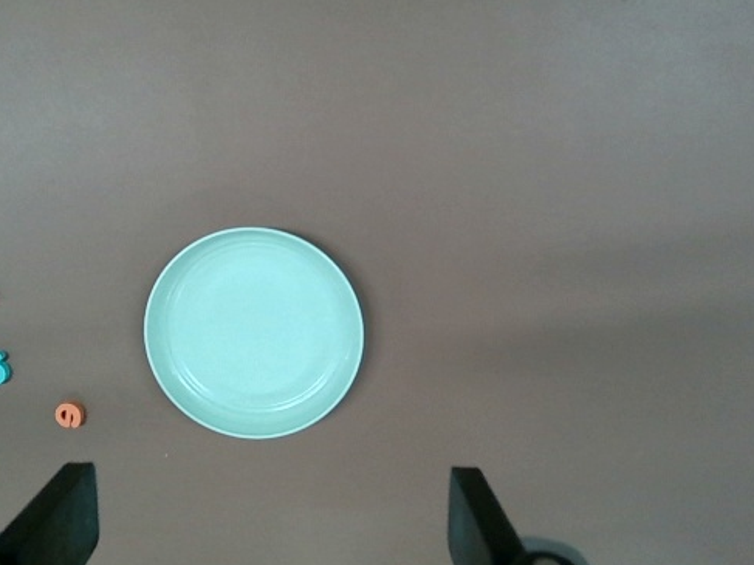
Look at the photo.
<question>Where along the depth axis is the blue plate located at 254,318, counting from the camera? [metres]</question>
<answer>~0.559 m.</answer>
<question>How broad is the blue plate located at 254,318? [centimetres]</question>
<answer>~19.8 cm.</answer>
